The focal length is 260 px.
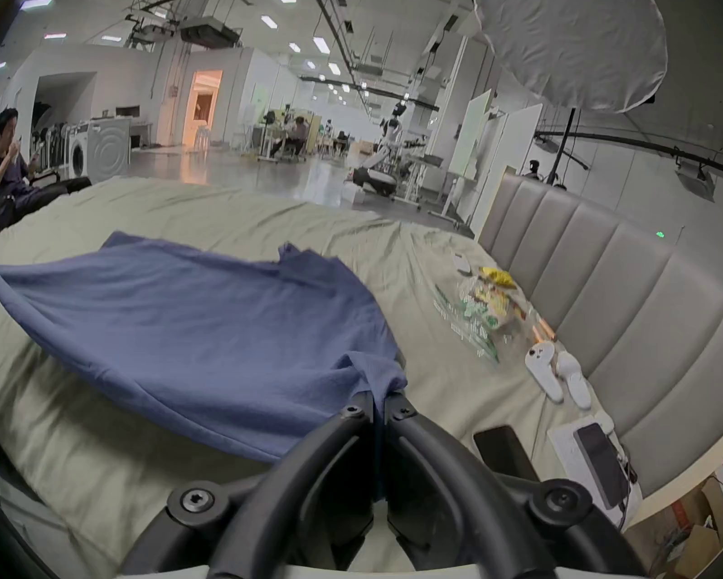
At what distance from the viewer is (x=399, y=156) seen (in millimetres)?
3834

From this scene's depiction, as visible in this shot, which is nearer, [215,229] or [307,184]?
[215,229]

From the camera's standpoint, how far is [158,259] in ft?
1.396

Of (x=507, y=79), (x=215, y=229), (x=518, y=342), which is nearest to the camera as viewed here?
(x=518, y=342)

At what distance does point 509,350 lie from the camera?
1.460ft

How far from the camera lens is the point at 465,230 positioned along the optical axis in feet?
10.849

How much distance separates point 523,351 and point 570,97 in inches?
43.26

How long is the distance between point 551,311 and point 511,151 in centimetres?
259.3

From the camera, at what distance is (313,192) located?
10.506 feet

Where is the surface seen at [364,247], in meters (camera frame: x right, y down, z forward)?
(0.008, -0.116, 0.706)

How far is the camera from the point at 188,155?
421.0 cm

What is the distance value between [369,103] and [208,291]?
714.5 cm

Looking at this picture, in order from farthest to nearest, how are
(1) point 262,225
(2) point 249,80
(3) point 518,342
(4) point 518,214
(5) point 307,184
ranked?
(2) point 249,80 > (5) point 307,184 > (4) point 518,214 > (1) point 262,225 > (3) point 518,342

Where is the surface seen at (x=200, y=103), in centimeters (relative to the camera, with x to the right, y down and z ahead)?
(-436.7, -482.2, 473.3)

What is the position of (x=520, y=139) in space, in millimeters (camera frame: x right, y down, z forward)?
(1651, -1587, 2064)

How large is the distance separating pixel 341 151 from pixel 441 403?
6686mm

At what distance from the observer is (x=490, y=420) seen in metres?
0.306

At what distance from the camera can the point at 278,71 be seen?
4.977 m

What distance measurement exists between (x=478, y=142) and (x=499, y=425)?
163.14 inches

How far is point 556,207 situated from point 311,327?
0.734m

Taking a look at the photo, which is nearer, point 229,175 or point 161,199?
point 161,199

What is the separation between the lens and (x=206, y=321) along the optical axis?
13.41 inches

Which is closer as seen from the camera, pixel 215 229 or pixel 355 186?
pixel 215 229
